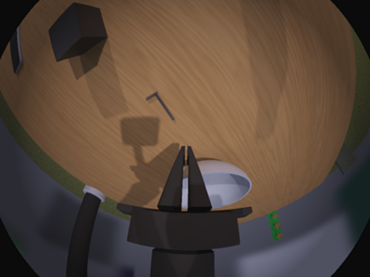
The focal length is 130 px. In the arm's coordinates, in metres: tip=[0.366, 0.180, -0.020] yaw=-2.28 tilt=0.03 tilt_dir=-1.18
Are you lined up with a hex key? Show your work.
Hex key: pixel (162, 103)
Going straight down, the gripper lands at: (186, 132)
Gap right in the image: about -0.028 m
Gap up in the image: about 0.045 m
Image right, in the arm's axes = (cos(yaw), sin(yaw)) = (cos(-2.28), sin(-2.28)) = (-0.651, -0.759)
Image up, in the arm's axes = (-sin(yaw), cos(yaw)) = (0.759, -0.651)
Move = gap right * image right + gap up * image up = -0.028 * (-0.651, -0.759) + 0.045 * (0.759, -0.651) = (0.052, -0.008) m
Goal = tip + move = (0.366, 0.180) + (0.052, -0.008) = (0.418, 0.172) m
Length of the move = sqrt(0.052^2 + (-0.008)^2) = 0.053 m
Lined up (within 0.02 m)? 0.053 >= 0.02, so no
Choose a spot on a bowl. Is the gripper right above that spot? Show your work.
Bowl: pixel (220, 183)
Going straight down, the gripper lands at: (186, 132)
Gap right in the image: about 0.072 m
Gap up in the image: about -0.124 m
Image right, in the arm's axes = (cos(yaw), sin(yaw)) = (cos(-2.28), sin(-2.28)) = (-0.651, -0.759)
Image up, in the arm's axes = (-sin(yaw), cos(yaw)) = (0.759, -0.651)
Move = gap right * image right + gap up * image up = 0.072 * (-0.651, -0.759) + (-0.124) * (0.759, -0.651) = (-0.141, 0.026) m
Goal = tip + move = (0.366, 0.180) + (-0.141, 0.026) = (0.225, 0.206) m
Length of the move = sqrt((-0.141)^2 + 0.026^2) = 0.143 m
Lined up (within 0.02 m)? 0.143 >= 0.02, so no
